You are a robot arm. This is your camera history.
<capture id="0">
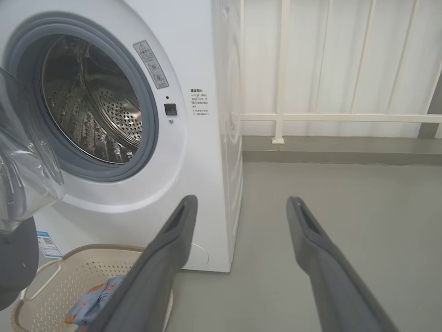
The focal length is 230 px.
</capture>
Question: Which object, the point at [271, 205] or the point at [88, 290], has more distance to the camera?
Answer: The point at [271, 205].

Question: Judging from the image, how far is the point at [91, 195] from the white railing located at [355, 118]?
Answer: Roughly 44.3 inches.

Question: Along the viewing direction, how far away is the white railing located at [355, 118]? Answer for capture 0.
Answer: Roughly 42.2 inches.

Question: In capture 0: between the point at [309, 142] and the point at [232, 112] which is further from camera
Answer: The point at [309, 142].

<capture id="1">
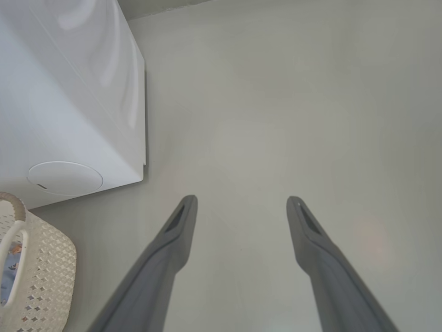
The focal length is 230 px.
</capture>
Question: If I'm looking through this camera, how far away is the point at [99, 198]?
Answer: Roughly 16.9 inches.

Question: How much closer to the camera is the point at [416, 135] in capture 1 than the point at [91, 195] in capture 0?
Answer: 6.3 inches.

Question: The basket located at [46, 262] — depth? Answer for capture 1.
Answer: Roughly 11.9 inches.

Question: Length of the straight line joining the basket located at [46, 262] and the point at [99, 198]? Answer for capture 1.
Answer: Roughly 5.6 inches.

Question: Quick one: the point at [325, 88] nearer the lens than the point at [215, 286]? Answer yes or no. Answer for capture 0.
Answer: No.

